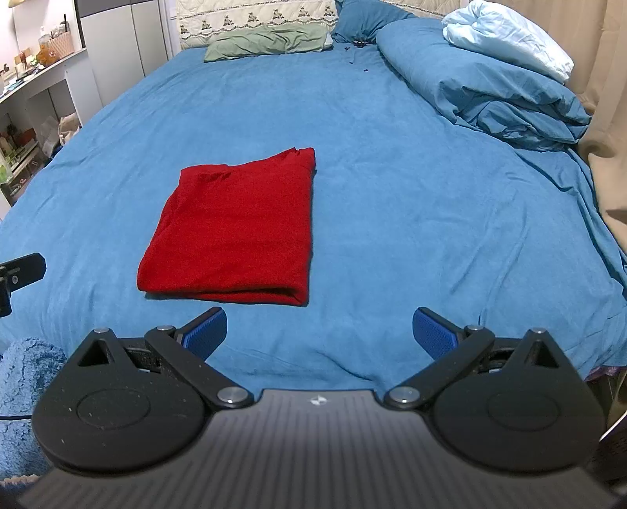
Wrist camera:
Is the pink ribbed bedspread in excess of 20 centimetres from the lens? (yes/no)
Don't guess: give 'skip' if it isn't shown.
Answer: skip
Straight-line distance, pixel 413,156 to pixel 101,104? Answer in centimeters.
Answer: 147.4 centimetres
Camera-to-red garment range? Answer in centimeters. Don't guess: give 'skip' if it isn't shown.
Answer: 37.7 centimetres
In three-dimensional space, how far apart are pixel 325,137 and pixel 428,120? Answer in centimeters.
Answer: 26.3 centimetres
